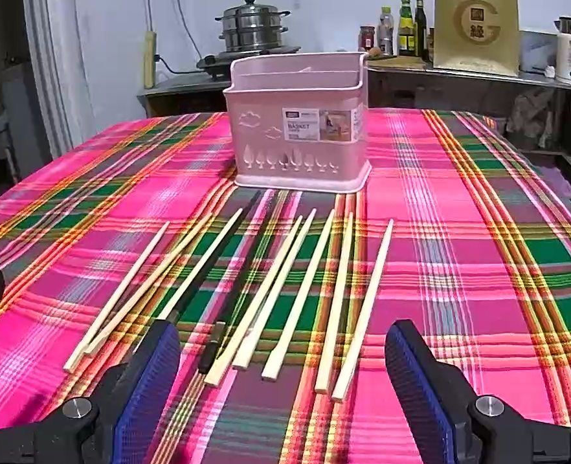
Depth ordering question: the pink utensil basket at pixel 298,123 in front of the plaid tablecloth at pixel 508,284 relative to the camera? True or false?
False
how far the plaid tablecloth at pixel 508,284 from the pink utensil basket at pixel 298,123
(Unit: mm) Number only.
250
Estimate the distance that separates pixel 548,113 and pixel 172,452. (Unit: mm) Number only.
1709
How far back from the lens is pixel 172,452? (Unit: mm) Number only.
169
